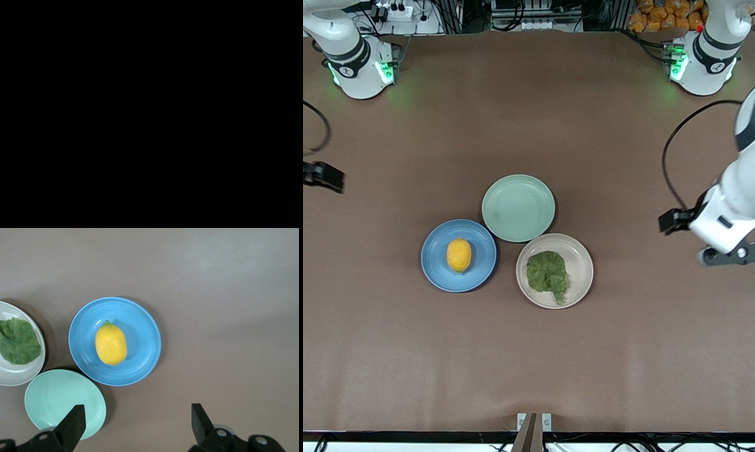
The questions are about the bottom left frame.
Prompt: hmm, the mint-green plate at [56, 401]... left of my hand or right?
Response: left

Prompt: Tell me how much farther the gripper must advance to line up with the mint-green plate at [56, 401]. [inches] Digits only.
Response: 10.4

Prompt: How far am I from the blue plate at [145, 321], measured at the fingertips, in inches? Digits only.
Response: 9.2

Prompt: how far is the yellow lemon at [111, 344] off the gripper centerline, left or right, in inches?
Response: left by 2.4

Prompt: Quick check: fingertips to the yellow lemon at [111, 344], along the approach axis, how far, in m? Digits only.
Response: 0.181

